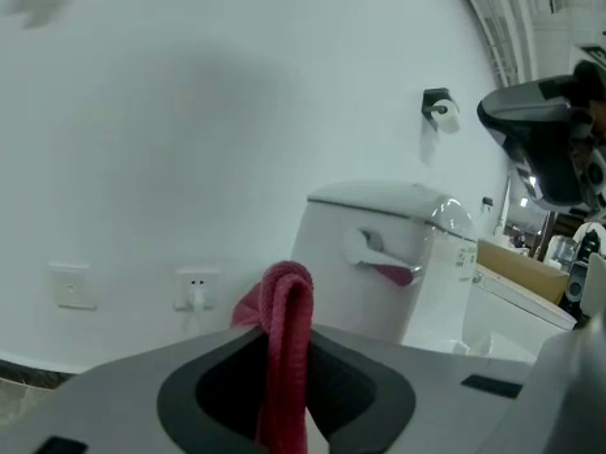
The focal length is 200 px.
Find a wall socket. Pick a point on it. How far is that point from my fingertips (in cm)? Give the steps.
Where the fingertips would meet: at (290, 318), depth: about 11.0 cm
Wall socket: at (191, 279), depth: about 36.6 cm
Ahead = object depth - fingertip depth = 36.6 - 11.0 = 25.6 cm
Right of the fingertips: about -17.7 cm
Down from the fingertips: about 4.9 cm
Total distance = sqrt(ahead^2 + right^2 + down^2) = sqrt(25.6^2 + (-17.7)^2 + 4.9^2) = 31.5 cm
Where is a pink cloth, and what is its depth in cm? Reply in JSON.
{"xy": [281, 303], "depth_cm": 8.7}
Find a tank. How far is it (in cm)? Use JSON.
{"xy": [397, 228], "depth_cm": 16.0}
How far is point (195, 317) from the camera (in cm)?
39.4
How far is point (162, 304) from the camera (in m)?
0.355
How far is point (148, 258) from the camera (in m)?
0.323
